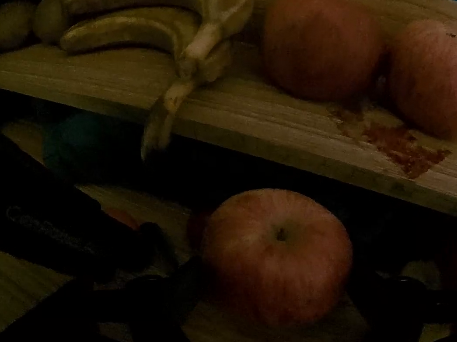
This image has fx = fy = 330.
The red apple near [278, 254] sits 11.0 cm from the camera.
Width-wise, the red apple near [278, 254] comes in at 5.6 cm.
